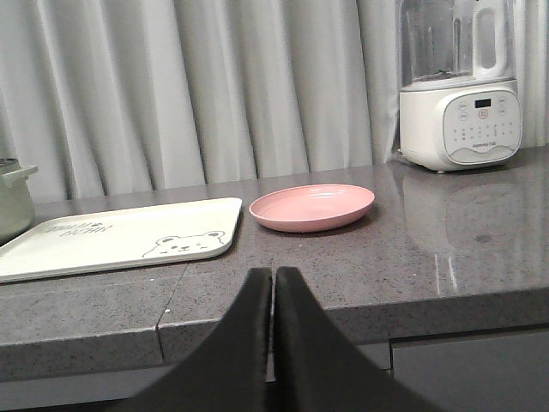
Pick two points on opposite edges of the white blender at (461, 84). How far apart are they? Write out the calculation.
Physical span ~ 22.7 cm
Opposite edges: (401, 86), (516, 84)
Span in pixels = sqrt((516 - 401)**2 + (86 - 84)**2) = 115 px
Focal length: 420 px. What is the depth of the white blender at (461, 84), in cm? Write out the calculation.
Depth = focal length * physical span / span in pixels = 420 * 22.7 / 115 = 82.9 cm
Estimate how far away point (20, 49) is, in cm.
98.4
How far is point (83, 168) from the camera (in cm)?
103.9
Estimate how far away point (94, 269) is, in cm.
57.0
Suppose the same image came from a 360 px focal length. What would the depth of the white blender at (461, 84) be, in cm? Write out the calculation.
Depth = focal length * physical span / span in pixels = 360 * 22.7 / 115 = 71.1 cm
